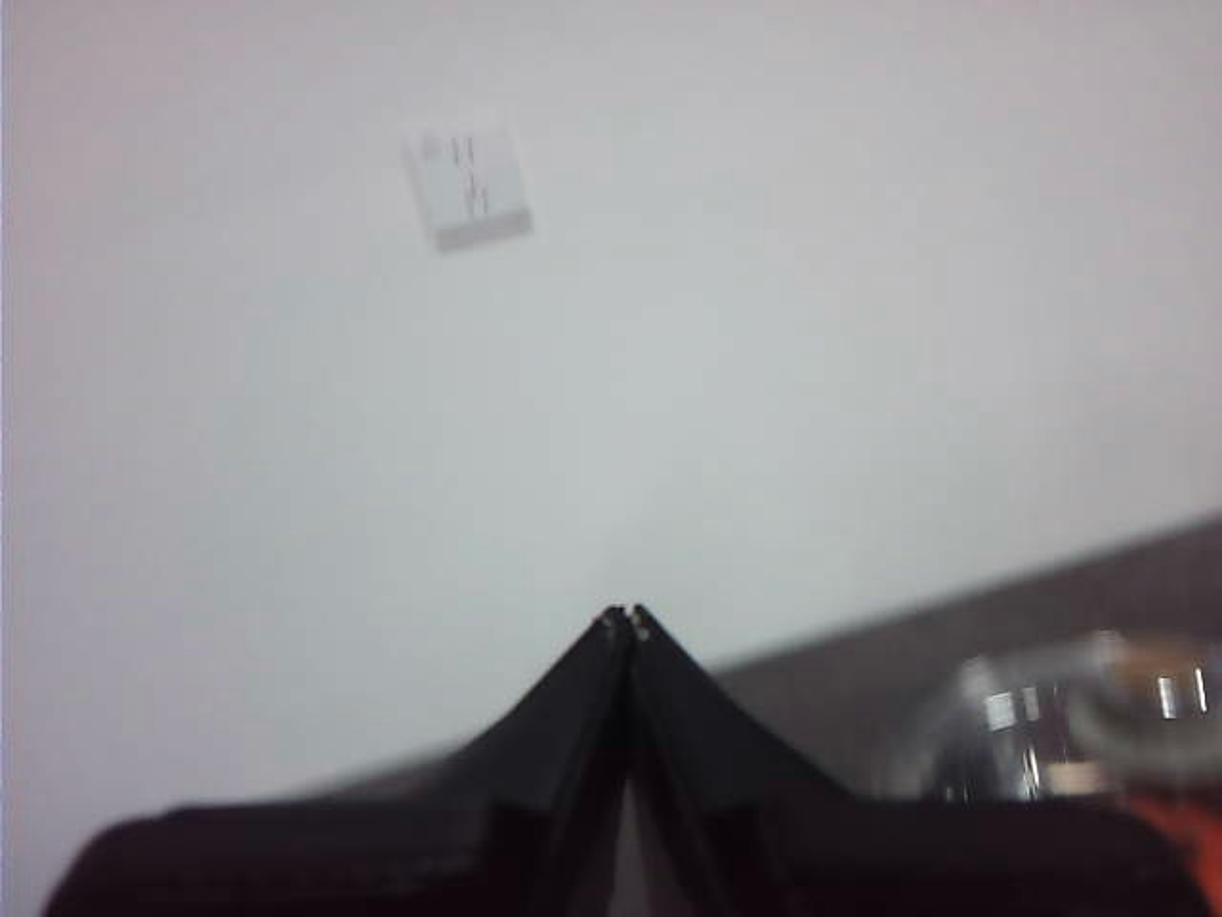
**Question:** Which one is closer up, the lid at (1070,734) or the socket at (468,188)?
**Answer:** The lid.

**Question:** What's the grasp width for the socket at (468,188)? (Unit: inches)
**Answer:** 3.6 inches.

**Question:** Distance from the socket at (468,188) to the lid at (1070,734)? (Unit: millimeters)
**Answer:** 592 millimeters.

